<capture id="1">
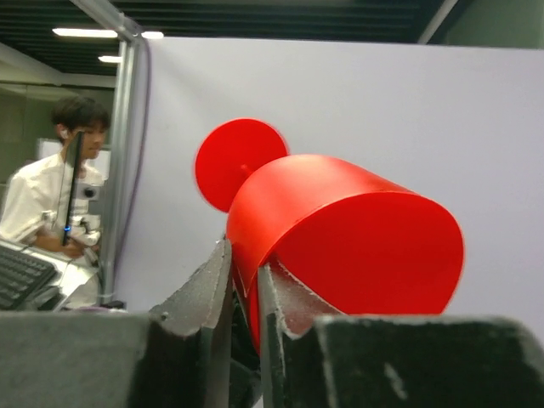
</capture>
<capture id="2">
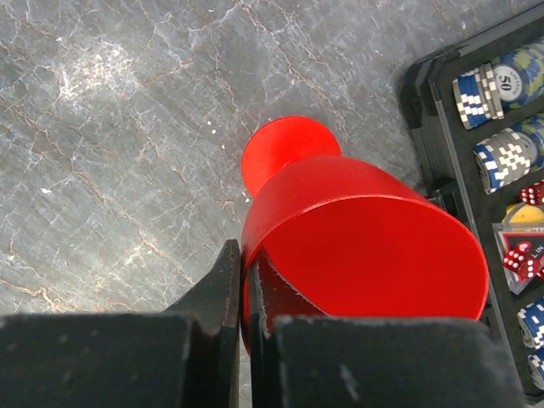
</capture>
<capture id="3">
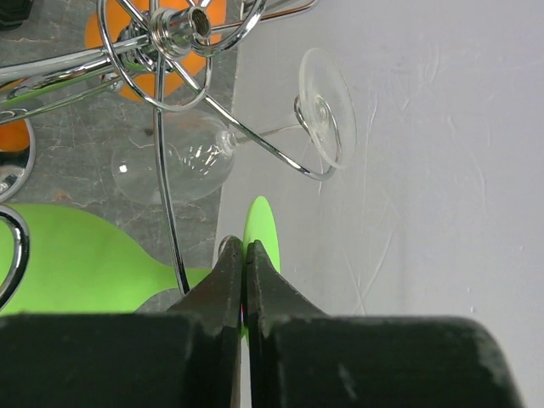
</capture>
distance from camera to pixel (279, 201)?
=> 23.5 in
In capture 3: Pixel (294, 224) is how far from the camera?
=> 22.5 in
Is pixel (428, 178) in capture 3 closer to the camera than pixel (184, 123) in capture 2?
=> No
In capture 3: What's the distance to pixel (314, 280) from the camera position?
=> 20.9 in
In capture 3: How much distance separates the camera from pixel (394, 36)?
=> 21.3 in
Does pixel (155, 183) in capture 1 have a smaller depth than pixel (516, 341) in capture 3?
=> No
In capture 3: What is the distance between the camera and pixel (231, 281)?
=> 3.8 in
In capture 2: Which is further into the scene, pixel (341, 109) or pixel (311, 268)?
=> Pixel (341, 109)
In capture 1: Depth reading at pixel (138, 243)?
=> 30.6 in
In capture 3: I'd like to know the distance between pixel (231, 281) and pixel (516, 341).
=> 15.9 in
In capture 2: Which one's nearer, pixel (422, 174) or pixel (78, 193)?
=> Pixel (78, 193)
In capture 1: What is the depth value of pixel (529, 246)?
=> 26.5 in
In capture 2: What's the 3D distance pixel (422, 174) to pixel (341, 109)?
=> 3.7 in
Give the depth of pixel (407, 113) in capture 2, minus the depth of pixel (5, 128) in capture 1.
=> -155.6 in
